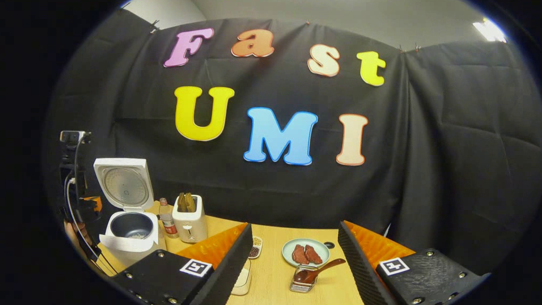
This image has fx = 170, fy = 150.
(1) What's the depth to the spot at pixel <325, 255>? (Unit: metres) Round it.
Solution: 0.55 m
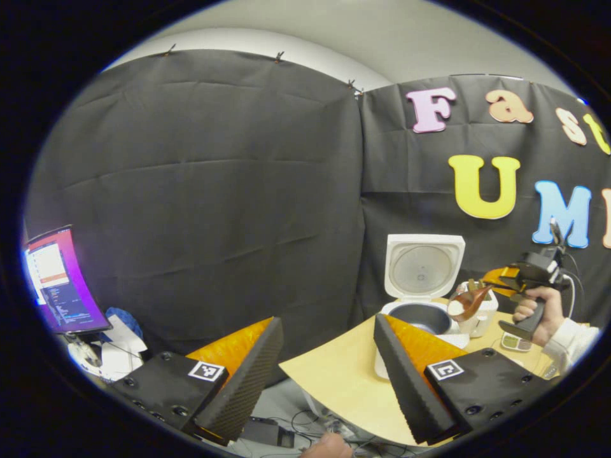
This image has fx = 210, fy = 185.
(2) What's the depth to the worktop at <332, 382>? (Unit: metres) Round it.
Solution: 0.43 m
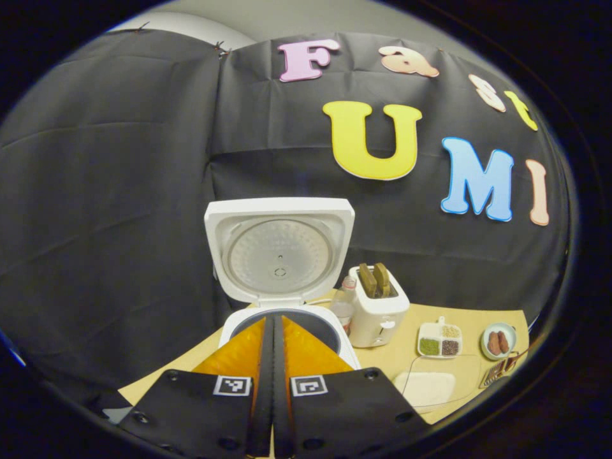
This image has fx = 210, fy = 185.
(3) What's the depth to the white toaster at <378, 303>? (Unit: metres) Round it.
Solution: 0.44 m
